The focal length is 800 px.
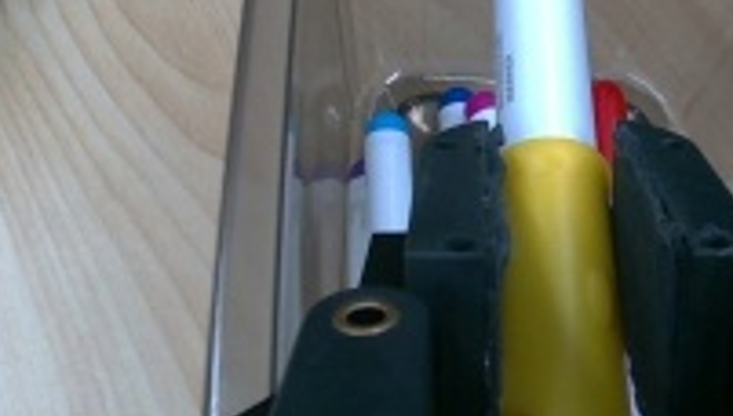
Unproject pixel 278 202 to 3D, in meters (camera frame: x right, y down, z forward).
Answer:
(-0.014, -0.001, 0.140)

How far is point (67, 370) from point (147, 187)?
6.3 cm

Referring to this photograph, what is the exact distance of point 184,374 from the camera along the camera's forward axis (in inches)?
10.15

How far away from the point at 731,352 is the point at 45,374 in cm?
22.9

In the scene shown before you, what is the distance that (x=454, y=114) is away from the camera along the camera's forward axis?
275 mm

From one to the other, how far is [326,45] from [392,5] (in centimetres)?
8.7

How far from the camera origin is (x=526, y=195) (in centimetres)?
10.2

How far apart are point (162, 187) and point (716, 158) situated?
0.649 ft

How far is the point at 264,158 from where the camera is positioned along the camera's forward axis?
14.3cm

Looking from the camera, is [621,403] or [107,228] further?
[107,228]

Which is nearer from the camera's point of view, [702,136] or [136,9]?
[702,136]

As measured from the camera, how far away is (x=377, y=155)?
255 mm

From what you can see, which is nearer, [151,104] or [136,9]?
[151,104]

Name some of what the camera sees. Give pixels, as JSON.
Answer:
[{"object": "yellow-capped marker", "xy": [541, 78]}, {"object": "clear box", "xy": [264, 56]}]

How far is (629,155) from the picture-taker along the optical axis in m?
0.09

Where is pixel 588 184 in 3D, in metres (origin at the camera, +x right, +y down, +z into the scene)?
(0.030, -0.003, 0.102)

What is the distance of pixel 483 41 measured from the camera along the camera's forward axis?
0.30m

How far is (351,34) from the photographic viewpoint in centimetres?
26.5
